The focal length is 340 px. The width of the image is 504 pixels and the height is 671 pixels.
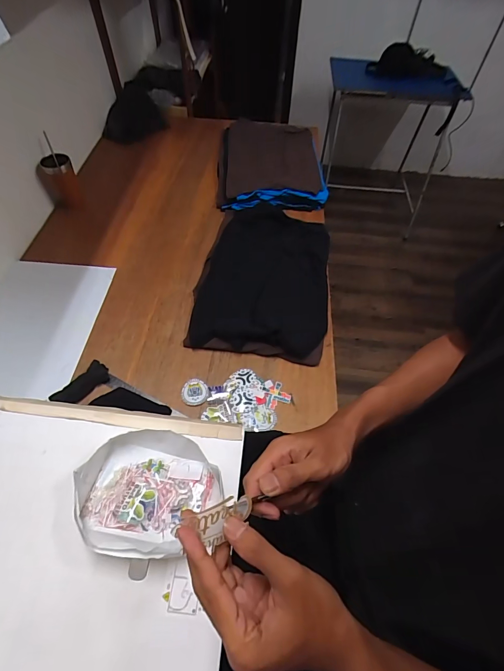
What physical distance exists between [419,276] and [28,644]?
226.7cm

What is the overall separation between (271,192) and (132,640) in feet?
3.615

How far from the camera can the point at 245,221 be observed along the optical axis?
1.084 m

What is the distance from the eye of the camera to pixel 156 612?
1.416ft

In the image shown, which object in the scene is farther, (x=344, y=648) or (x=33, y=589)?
(x=33, y=589)

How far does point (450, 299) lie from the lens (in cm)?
190.2

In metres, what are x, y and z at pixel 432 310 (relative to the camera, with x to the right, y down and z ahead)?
(0.999, -0.137, 1.892)

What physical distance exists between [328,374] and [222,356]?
0.857 ft

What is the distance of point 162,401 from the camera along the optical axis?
29.80 inches

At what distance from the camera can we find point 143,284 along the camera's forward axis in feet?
3.098

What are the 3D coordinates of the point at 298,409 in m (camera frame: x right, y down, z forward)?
(0.104, 0.167, 0.771)

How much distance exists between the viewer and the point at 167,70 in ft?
5.353

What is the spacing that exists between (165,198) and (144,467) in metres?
0.976

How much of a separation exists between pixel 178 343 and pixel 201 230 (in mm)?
412

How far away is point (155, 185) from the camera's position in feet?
3.994

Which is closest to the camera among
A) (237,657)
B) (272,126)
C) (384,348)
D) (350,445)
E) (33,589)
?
(237,657)

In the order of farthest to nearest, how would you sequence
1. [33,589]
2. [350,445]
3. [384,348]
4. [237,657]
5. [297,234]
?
[384,348] > [297,234] > [33,589] > [350,445] > [237,657]

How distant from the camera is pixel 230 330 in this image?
0.841 meters

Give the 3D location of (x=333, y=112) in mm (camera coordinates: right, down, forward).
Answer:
(521, -1429, 2192)

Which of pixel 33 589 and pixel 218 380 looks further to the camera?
pixel 218 380

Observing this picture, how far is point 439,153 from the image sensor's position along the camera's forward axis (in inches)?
87.07

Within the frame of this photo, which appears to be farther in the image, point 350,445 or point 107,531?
point 107,531

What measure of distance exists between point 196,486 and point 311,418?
1.107ft
